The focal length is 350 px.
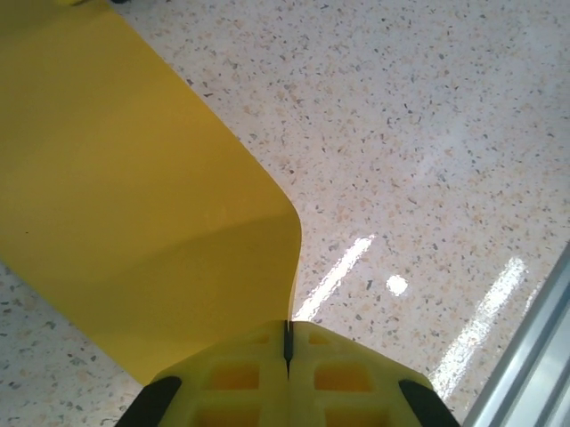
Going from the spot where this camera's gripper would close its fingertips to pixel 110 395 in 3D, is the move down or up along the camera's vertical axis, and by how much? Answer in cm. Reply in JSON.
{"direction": "down", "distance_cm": 4.1}

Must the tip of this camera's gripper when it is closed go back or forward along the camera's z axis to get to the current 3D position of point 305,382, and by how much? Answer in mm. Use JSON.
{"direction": "back", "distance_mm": 31}

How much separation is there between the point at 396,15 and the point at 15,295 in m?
0.241

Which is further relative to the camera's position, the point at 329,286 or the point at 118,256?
the point at 329,286

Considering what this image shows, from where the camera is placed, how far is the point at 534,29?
0.804 feet

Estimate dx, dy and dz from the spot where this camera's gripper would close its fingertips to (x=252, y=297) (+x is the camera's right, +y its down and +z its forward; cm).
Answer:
(-1.6, 0.5, 6.8)

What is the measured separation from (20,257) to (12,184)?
29mm

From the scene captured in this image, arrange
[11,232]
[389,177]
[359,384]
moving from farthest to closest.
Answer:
[389,177]
[11,232]
[359,384]

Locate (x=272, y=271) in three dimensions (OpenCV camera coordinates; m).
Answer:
(-0.006, 0.028, 0.166)

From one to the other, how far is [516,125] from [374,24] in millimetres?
119

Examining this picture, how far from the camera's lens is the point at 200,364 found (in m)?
0.068

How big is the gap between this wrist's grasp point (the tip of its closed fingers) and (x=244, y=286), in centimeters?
7.0

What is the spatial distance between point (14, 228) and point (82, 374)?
64mm

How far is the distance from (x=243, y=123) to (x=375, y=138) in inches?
2.94

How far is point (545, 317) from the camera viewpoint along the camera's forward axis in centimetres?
22.2

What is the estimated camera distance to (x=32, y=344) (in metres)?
0.134

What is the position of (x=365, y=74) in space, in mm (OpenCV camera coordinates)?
(46, -79, 195)

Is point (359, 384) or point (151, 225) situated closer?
point (359, 384)

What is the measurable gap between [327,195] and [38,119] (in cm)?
13.2

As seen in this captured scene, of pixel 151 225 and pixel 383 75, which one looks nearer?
pixel 151 225

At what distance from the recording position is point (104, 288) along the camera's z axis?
0.141 metres

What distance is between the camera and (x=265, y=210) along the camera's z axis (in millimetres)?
168

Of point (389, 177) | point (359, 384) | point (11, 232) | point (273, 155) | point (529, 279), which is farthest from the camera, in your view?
point (529, 279)

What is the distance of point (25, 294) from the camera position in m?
0.135

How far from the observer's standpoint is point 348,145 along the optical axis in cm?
18.8

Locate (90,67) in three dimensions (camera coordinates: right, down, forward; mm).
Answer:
(-84, -63, 148)

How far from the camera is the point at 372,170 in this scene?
0.191 m
